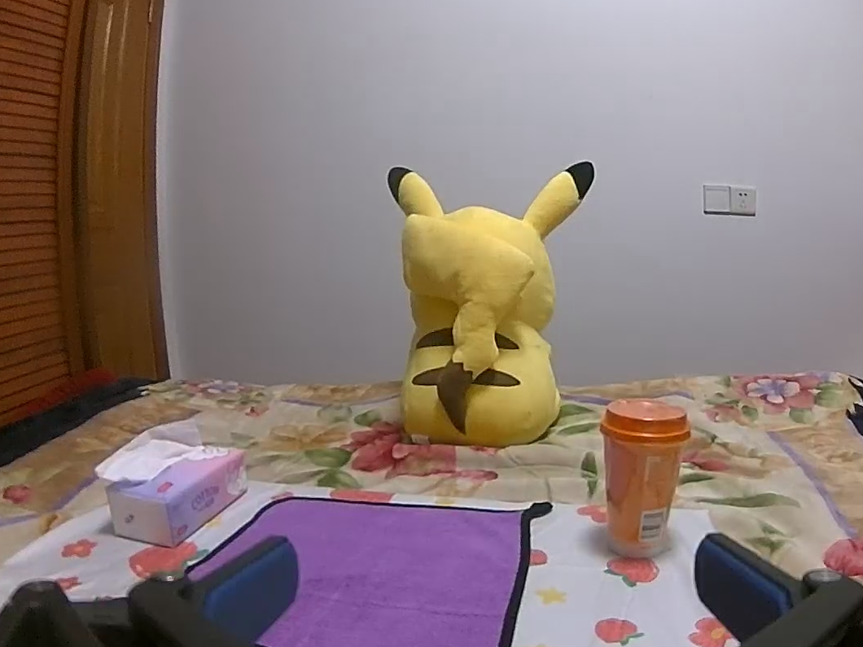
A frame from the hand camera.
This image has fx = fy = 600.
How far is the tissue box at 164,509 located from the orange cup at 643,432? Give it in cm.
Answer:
45.8 centimetres
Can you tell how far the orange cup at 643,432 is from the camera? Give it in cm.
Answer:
50.6 centimetres
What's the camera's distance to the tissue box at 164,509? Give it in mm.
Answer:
517 millimetres
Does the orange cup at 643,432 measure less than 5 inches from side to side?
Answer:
yep
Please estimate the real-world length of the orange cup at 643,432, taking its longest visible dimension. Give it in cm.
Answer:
14.4 centimetres
